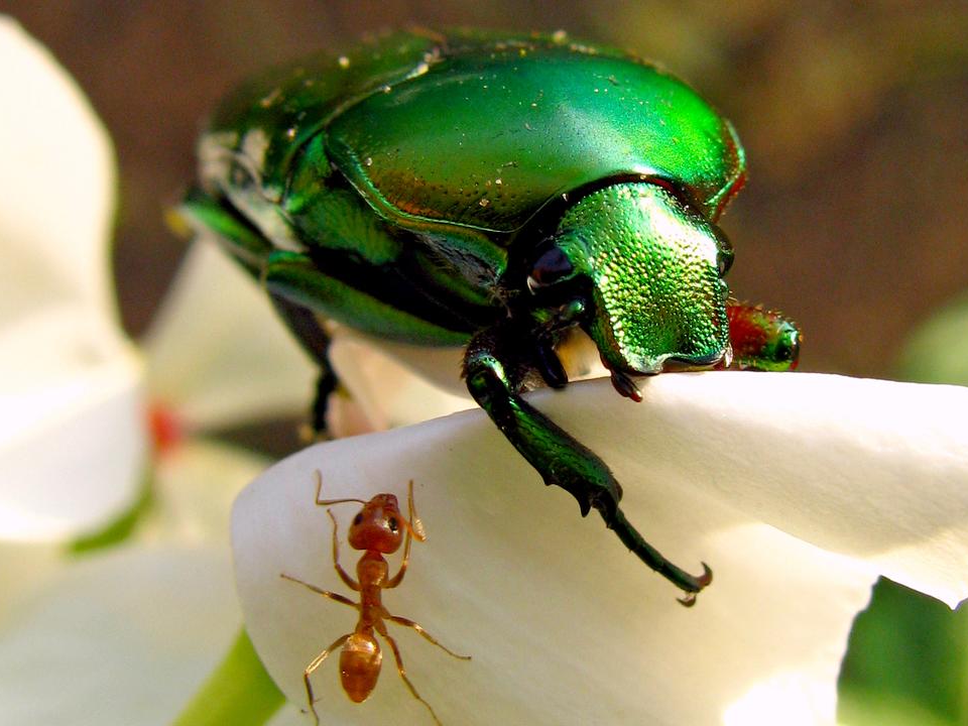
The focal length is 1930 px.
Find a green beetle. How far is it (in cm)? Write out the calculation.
Pixel: (493, 222)
Edge pixels: (214, 119), (798, 336)
Apparent size = sqrt((798 - 214)^2 + (336 - 119)^2) = 623 px
Physical size ≈ 1.8 cm
Depth = focal length * physical size / apparent size = 1930 * 1.8 / 623 = 5.6 cm
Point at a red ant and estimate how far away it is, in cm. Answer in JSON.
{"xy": [369, 583], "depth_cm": 5.7}
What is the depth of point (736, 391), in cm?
5.1
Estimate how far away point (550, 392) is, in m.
0.05
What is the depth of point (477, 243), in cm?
5.6
